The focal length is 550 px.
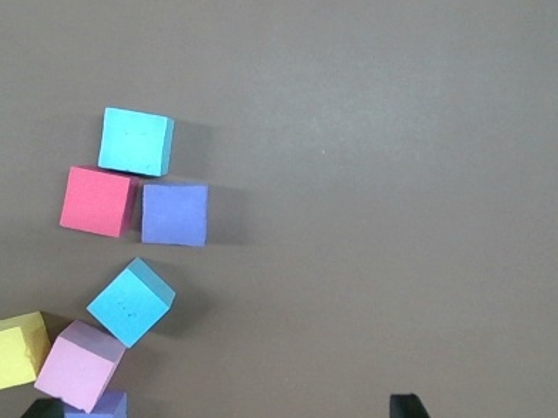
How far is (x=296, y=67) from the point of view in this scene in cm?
58.7

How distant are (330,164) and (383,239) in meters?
0.102

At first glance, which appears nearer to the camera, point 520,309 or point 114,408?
point 114,408

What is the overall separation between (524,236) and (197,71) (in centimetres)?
40.3

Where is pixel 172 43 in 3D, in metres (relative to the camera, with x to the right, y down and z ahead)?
(-0.113, -0.176, 0.578)

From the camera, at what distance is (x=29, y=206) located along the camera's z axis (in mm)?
587

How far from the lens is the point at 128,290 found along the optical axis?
54.3 cm

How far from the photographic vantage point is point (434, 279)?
61.7cm

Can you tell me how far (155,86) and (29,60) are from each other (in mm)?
136

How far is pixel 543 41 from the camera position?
1.963ft

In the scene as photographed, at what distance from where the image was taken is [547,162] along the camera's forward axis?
611 millimetres

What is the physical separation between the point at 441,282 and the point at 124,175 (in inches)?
14.26

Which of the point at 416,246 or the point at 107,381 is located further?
the point at 416,246

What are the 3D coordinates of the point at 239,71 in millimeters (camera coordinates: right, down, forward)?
(-42, -147, 585)

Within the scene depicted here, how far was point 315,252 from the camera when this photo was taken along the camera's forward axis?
0.608 meters

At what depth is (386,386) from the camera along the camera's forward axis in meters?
0.627

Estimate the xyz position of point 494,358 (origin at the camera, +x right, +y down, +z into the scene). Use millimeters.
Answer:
(244, 170, 630)

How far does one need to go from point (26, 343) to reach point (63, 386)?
0.057 meters

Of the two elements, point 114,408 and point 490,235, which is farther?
point 490,235

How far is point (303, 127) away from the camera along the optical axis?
594 millimetres

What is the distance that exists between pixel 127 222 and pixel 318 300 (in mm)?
223
